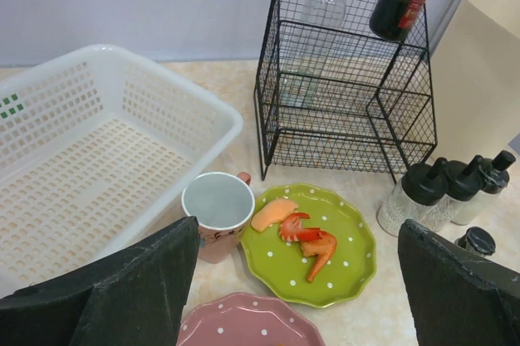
Spin the picture a full turn in its own plane. Which side of the mug at column 217, row 197 is the bottle at column 417, row 194 on then, right or left?
right
From the camera's view, which side of the bottle at column 417, row 194 should I push, left or right, to slide it toward the mug at column 217, row 197?
right
